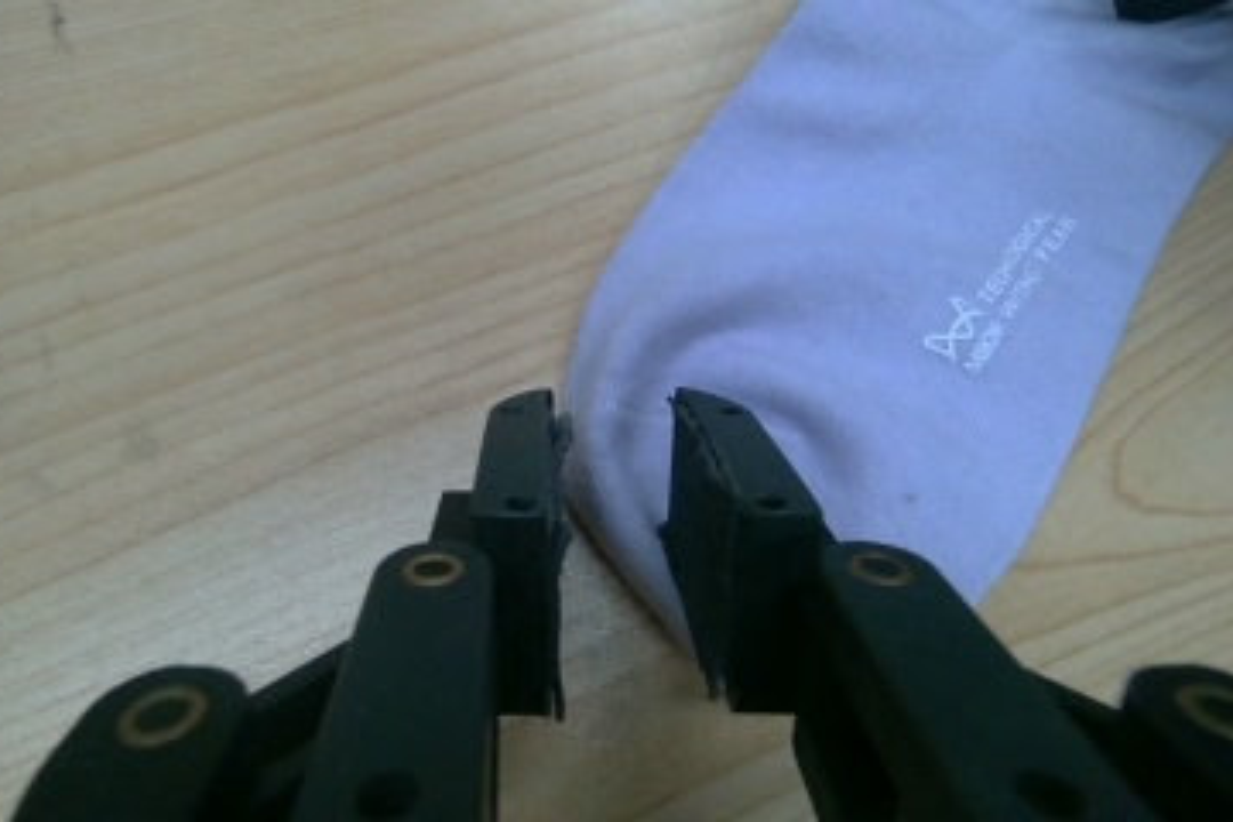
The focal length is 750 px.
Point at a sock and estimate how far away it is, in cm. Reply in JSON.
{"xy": [878, 272], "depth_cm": 11.6}
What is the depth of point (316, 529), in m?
0.115
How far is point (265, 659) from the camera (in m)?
0.108
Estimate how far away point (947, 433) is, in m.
0.117
